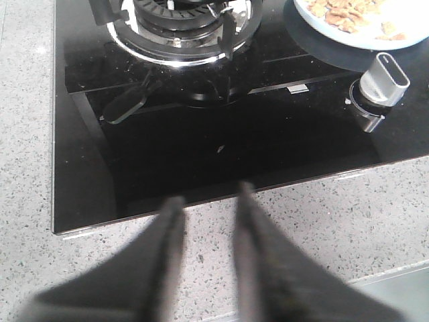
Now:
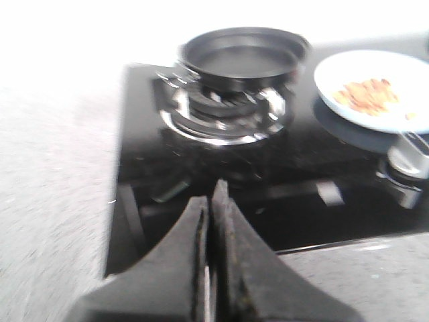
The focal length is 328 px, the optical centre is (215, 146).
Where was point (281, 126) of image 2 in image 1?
[245, 40]
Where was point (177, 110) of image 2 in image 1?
[124, 20]
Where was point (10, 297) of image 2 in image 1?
out of view
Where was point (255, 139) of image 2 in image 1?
[216, 59]
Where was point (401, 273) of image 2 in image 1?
[355, 208]
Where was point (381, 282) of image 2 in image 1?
[335, 217]
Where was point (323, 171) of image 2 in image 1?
[288, 98]
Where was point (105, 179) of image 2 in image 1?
[44, 112]
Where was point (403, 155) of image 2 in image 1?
[374, 81]
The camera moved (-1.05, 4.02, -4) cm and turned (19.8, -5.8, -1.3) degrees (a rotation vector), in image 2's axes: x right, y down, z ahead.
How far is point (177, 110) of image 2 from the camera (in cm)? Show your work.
Match in image 1: (124, 20)
Lens distortion: small
With the camera's turn undone = (124, 20) rotated by (-19.8, 5.8, 1.3) degrees = (165, 139)
Disparity in y = 139 - 110 = 29 px
Pixels from centre = 139 - 146 = -7 px
Depth = (focal length * move down - pixels from centre * move ahead) / disparity = (328 * 4.02 - (-7) * (-4)) / 29 = (1318.56 - 28) / 29 = 1290.56 / 29 = 44.5 cm
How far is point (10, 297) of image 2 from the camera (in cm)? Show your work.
Match in image 1: out of view, so can't triangulate
Depth ≈ 27.0 cm
